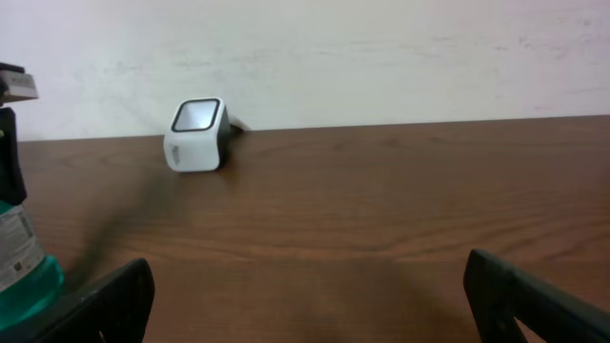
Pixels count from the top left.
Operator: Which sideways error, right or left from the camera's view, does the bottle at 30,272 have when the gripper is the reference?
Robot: Left
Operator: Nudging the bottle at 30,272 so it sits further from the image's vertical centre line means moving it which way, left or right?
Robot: Left
